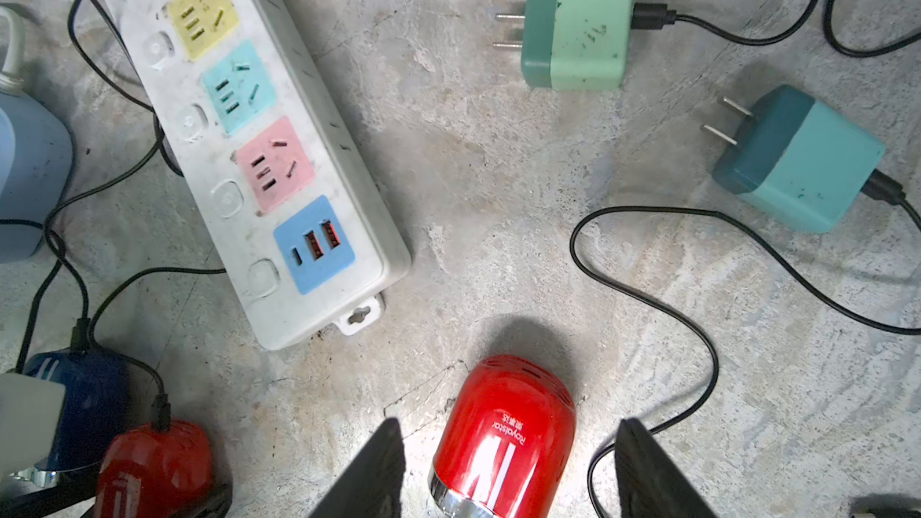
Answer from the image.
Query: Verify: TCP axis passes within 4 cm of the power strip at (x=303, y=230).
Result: Nope
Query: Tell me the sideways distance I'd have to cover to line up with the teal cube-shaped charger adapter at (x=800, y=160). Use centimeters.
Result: Right 11.7 cm
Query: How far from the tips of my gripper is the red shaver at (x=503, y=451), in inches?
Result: Approximately 3.3 in
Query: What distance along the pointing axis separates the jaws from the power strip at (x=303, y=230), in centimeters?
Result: Approximately 10.2 cm
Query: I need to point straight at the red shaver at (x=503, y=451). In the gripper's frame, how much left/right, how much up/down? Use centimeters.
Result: Left 0.1 cm, down 7.1 cm
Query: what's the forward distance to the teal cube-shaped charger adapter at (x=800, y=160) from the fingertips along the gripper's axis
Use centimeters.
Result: Approximately 8.8 cm
